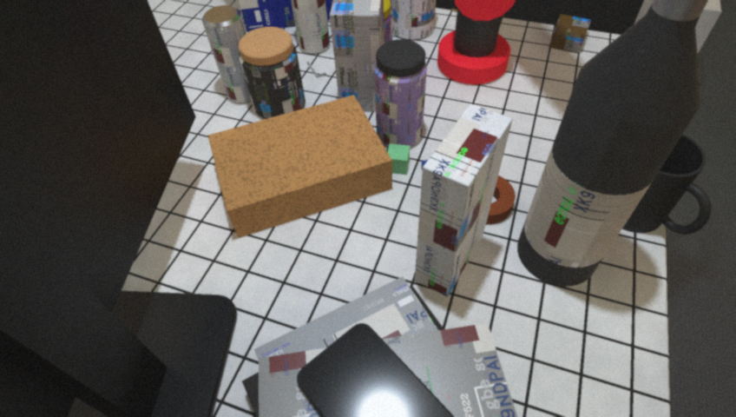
Estimate how far from the lens the box at 357,47 is. Answer in a sentence.
=> The picture puts the box at 357,47 at a depth of 628 mm.
In this picture, how far from the camera is the jar at 400,92? Answer in a sentence.
=> The range from the camera to the jar at 400,92 is 581 mm.
From the camera, how far is point 167,275? Answer in a sentence.
=> Point 167,275 is at a depth of 551 mm.
Which of the bottle at 613,142 and point 144,149 is the camera farther from? Answer in a sentence.
=> In this photo, of the bottle at 613,142 and point 144,149, the more distant one is point 144,149.
How far apart, point to point, are the box at 357,47 and the bottle at 613,142? Answer in a sentence.
=> As the crow flies, the box at 357,47 to the bottle at 613,142 is 370 mm.
depth of point 714,208
Answer in a sentence.
=> The range from the camera to point 714,208 is 1650 mm.
